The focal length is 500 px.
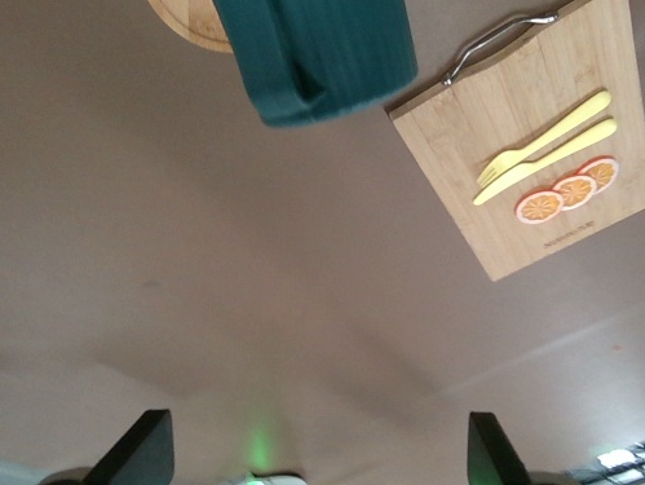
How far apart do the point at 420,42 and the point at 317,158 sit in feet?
0.51

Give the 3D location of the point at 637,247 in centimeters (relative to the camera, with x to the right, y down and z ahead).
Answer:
(47.7, 0.8, 72.7)

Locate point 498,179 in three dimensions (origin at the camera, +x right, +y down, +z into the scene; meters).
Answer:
(0.202, -0.073, 0.567)

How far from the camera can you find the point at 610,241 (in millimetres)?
708

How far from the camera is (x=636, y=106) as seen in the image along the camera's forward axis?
0.53 meters

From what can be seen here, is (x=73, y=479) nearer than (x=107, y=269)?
Yes

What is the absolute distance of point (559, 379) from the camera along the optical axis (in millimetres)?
998

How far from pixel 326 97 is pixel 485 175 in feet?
1.35

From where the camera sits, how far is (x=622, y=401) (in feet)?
3.72

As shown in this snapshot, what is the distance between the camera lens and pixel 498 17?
17.95 inches

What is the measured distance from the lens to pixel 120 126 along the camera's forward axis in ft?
1.59

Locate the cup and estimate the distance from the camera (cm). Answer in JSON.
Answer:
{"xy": [310, 20], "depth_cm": 18.1}

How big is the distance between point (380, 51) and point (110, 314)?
584 mm

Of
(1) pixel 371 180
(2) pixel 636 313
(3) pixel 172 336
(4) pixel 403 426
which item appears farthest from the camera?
(4) pixel 403 426

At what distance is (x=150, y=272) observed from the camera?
621mm

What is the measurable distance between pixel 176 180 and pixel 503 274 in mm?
461

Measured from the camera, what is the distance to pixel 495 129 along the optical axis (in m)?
0.52

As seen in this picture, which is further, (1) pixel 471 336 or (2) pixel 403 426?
(2) pixel 403 426
